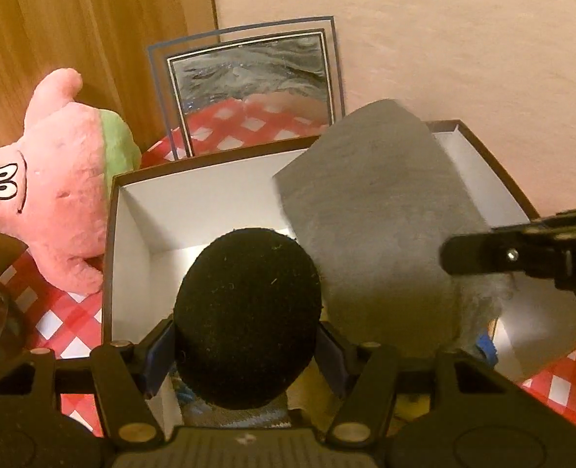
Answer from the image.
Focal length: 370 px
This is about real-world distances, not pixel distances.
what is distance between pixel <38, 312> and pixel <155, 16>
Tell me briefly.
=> That's roughly 0.391 meters.
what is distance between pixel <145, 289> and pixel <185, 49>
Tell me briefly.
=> That's roughly 0.251 meters.
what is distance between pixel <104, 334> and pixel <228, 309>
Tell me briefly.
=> That's roughly 0.113 meters.
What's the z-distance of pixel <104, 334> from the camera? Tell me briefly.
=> Looks like 0.200 meters.
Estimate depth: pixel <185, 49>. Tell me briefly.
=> Its depth is about 0.343 meters.
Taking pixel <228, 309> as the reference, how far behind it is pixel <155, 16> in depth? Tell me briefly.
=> About 0.251 meters further away.
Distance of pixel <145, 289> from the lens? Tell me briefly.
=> It's 0.308 meters away.
